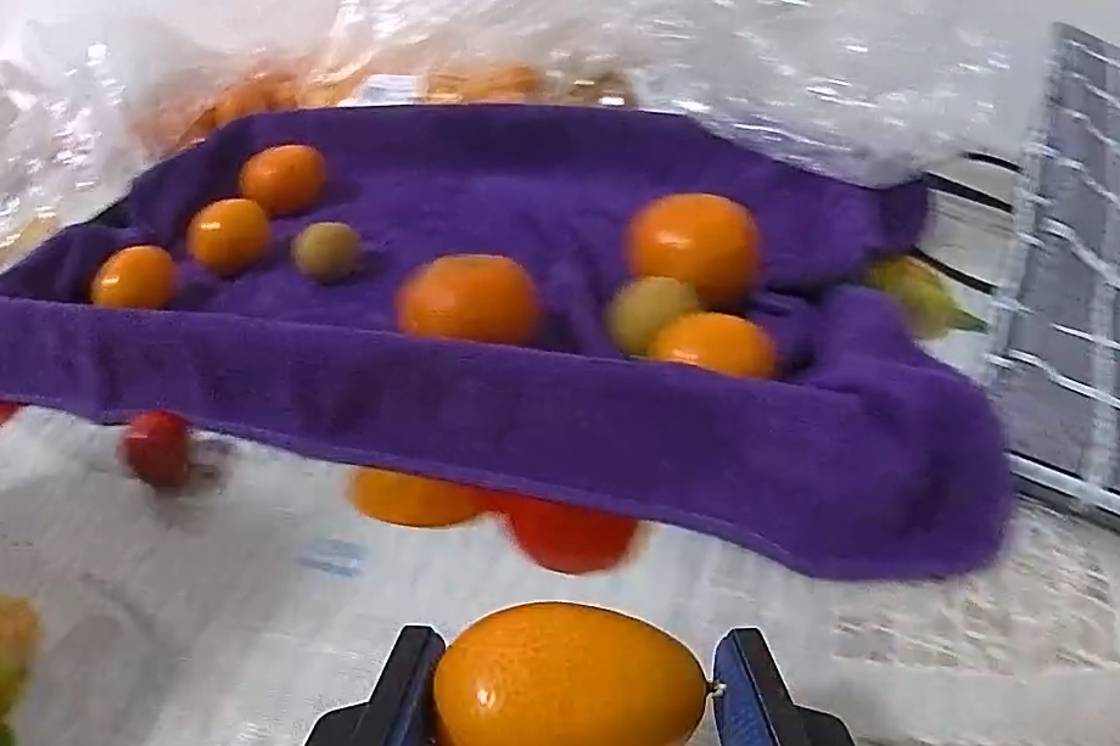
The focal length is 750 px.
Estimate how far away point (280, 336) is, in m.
0.193
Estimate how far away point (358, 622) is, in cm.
16.8
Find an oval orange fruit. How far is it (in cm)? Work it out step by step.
Pixel: (698, 240)
Opposite edges: (633, 218), (759, 268)
Apparent span = √((759 - 633)² + (268 - 218)²) = 136 px
Physical span ≈ 4.4 cm
Distance = focal length × physical span / apparent span = 750 × 4.4 / 136 = 24.3 cm
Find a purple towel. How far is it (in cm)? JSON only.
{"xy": [867, 465], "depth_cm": 16.0}
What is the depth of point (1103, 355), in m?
0.205
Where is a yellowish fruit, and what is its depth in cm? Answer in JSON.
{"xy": [555, 701], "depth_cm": 9.7}
